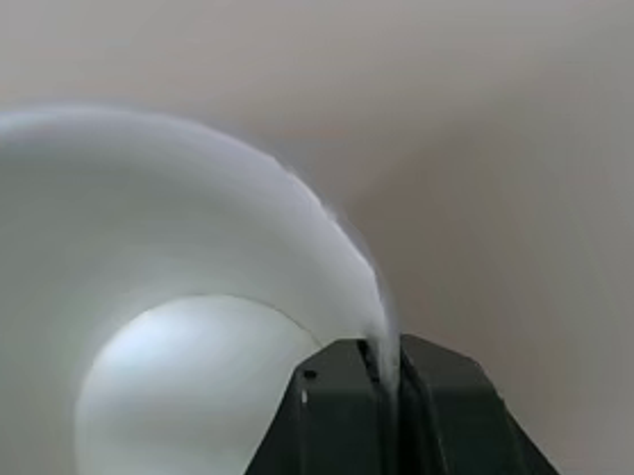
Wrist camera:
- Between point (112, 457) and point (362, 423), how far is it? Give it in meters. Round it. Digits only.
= 0.09
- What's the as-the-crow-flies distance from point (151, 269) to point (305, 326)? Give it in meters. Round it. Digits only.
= 0.03
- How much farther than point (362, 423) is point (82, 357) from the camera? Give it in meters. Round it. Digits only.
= 0.08
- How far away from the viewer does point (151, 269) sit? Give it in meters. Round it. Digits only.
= 0.14
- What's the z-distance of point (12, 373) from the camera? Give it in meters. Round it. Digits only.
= 0.13
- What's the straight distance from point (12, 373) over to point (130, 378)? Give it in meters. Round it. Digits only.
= 0.02
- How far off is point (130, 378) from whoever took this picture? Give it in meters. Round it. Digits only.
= 0.15
